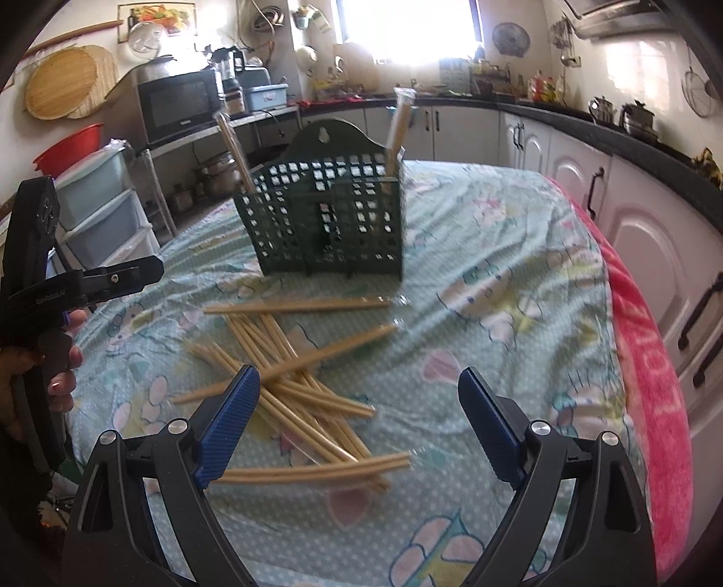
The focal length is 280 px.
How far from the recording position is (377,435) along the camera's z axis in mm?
165

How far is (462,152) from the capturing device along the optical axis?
144.6cm

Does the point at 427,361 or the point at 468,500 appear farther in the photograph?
the point at 427,361

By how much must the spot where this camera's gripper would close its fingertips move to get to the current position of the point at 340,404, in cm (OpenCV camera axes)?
(-1.4, 3.6, 4.7)

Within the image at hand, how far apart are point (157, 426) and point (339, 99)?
187.2 cm

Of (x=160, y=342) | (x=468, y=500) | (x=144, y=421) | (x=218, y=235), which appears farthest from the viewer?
(x=218, y=235)

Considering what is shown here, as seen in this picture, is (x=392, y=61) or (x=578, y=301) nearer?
(x=578, y=301)

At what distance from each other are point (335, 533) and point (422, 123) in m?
1.778

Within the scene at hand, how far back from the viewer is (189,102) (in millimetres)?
733

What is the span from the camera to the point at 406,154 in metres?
1.563

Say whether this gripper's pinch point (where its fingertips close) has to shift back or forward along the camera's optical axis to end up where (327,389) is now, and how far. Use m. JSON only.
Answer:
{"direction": "forward", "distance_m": 0.066}

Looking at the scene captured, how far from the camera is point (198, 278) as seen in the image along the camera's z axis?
343mm

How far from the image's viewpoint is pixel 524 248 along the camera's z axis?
297 mm

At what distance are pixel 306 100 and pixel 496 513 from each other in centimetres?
233.3

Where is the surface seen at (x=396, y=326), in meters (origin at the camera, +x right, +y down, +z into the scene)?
(0.031, 0.025, 0.235)

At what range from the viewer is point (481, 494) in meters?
0.122

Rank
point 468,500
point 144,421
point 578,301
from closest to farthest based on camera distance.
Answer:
1. point 468,500
2. point 144,421
3. point 578,301

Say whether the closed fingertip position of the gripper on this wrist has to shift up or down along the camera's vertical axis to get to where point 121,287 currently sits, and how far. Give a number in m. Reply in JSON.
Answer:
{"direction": "up", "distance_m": 0.043}

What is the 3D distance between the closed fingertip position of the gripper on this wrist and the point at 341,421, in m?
0.064

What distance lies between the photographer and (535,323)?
0.216 metres

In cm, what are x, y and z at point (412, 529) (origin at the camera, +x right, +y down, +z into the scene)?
(3.0, 13.3, 11.4)

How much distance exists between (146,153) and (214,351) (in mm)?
900

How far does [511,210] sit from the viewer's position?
38.8cm

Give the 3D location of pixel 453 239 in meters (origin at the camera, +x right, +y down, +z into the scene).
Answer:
(0.120, -0.073, 0.337)

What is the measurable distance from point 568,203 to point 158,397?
66.6 cm

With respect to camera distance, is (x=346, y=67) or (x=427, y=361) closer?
(x=427, y=361)

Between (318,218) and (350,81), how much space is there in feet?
6.857
